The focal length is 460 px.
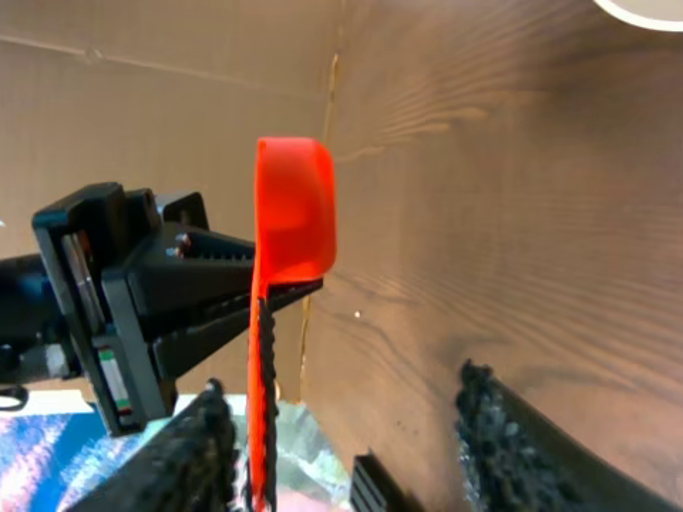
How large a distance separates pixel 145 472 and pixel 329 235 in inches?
4.91

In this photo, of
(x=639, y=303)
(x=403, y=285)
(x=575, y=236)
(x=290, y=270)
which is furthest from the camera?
(x=403, y=285)

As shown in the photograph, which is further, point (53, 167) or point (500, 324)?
point (53, 167)

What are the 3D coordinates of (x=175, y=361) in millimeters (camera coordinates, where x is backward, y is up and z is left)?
(-182, -42, 66)

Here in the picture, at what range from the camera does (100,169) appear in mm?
767

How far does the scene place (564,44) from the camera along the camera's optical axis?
12.71 inches

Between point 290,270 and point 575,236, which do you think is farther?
point 575,236

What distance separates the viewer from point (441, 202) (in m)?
0.461

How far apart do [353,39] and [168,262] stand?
0.723 meters

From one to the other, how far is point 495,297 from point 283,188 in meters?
0.251

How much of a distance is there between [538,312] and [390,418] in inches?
10.23

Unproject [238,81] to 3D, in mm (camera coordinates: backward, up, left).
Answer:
(-823, 314, 186)

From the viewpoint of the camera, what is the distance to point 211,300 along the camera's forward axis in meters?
0.191

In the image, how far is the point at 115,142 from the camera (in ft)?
2.524

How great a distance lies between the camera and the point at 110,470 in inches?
33.01

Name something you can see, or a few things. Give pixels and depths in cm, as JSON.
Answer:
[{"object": "handle", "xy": [261, 414], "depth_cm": 12.1}]

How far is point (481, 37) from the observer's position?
419mm

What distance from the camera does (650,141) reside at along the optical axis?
10.02 inches
